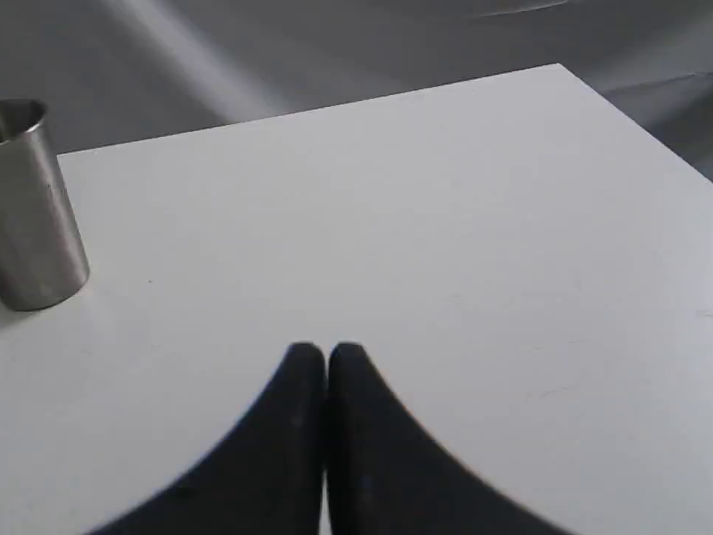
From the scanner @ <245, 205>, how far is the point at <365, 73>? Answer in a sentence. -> I don't see the scanner anywhere in the frame.
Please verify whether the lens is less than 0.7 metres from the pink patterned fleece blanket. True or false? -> I can't see the pink patterned fleece blanket here.
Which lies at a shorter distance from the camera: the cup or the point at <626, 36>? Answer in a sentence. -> The closer one is the cup.
